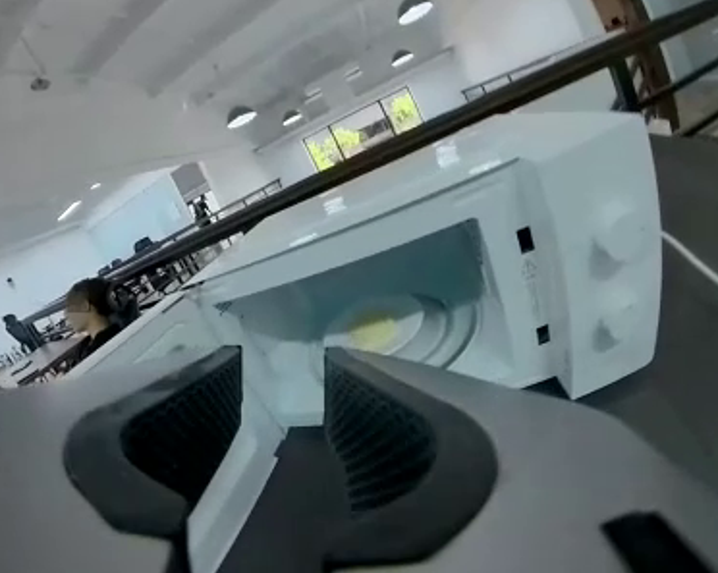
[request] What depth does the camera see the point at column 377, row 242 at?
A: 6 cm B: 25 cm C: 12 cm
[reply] B
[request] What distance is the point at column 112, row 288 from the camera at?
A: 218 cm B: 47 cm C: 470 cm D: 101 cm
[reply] D
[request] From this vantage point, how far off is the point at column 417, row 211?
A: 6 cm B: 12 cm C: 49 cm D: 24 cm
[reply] D
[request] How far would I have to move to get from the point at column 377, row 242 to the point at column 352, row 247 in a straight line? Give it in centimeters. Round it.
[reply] 2 cm
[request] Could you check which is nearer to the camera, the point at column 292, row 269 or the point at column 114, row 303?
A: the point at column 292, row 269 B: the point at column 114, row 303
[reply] A
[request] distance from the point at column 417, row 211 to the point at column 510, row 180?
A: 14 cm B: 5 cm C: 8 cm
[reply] C
